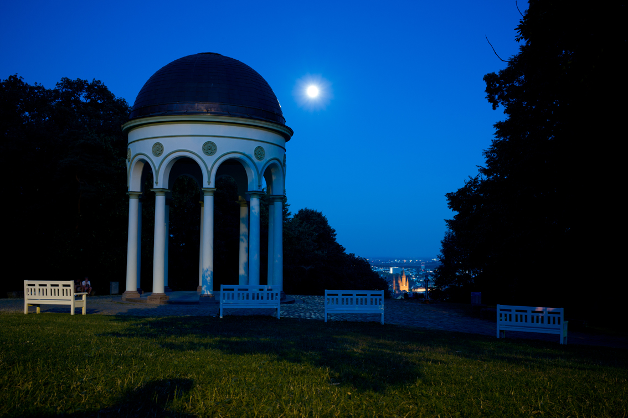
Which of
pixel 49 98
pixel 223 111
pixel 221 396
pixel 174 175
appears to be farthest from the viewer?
pixel 49 98

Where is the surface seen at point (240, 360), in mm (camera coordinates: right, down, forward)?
(-1026, 2123, 6836)

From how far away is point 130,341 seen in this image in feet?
27.2

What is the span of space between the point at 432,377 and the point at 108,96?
35.9 metres

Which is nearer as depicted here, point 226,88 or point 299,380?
point 299,380

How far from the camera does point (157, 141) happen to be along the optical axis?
18.9 meters

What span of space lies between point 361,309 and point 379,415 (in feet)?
28.5

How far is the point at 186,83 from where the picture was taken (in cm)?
1911

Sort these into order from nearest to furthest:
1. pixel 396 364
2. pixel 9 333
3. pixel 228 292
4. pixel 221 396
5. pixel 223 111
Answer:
1. pixel 221 396
2. pixel 396 364
3. pixel 9 333
4. pixel 228 292
5. pixel 223 111

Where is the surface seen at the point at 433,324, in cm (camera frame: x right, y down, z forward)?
(358, 347, 1464)

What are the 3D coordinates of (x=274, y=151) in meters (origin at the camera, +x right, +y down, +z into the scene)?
(-1.61, -2.36, 20.19)

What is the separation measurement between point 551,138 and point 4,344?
17.7 metres

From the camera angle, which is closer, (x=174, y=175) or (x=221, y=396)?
(x=221, y=396)

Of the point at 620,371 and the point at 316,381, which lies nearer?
the point at 316,381

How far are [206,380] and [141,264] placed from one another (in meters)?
26.8

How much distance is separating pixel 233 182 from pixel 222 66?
20.0 m

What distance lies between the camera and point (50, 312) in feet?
46.1

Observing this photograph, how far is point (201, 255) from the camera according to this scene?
21.8 m

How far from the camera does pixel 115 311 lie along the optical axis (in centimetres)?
1562

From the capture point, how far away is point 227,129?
62.0ft

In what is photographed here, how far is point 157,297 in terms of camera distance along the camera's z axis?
60.7ft

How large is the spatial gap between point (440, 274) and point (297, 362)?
3441 centimetres

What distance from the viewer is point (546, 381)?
6.31 meters
